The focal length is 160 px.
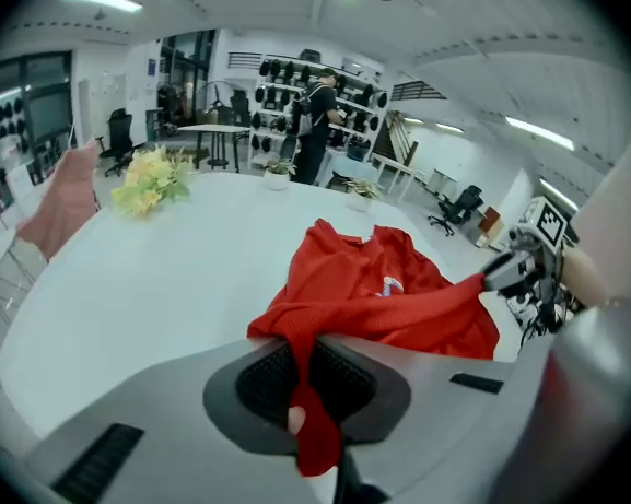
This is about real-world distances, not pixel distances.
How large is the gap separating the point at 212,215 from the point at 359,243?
0.265 metres

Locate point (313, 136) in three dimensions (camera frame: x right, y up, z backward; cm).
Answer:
(-1.0, 120.3, -149.6)

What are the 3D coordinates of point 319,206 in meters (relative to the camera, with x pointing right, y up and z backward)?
(0.011, 0.111, -0.389)

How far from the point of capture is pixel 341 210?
1.326ft

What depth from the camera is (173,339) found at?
0.120m

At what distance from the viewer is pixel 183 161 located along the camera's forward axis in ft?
0.917

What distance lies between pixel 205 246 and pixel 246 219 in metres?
0.093

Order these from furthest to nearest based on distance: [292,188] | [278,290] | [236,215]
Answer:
1. [292,188]
2. [236,215]
3. [278,290]

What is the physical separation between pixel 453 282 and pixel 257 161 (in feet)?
9.958

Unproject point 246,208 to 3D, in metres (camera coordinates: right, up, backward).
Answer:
(-0.136, 0.087, -0.303)

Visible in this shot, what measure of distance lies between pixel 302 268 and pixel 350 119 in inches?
120.13

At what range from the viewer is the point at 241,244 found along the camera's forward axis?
23.5 centimetres

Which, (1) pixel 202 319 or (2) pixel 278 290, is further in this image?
(2) pixel 278 290

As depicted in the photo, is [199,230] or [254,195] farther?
[254,195]

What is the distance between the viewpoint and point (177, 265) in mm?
176

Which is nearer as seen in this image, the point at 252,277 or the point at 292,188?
the point at 252,277

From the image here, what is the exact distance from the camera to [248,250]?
9.04 inches

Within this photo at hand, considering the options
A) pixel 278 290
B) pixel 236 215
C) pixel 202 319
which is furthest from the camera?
pixel 236 215

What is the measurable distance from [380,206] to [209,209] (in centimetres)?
48.1

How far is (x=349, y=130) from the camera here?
2331mm

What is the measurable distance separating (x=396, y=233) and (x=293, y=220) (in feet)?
0.690

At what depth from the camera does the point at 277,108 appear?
6.726ft

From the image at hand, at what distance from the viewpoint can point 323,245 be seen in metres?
0.248
